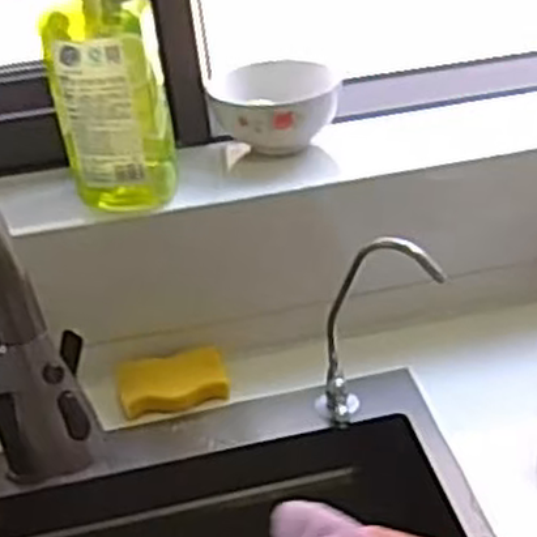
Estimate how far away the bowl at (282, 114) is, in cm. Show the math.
Edge pixels: (209, 106), (337, 106)
Actual span ~ 13.5 cm
Apparent span = 337 - 209 = 128 px
Focal length ~ 940 px
Distance from the camera = focal length * actual span / apparent span = 940 * 13.5 / 128 = 99.1 cm
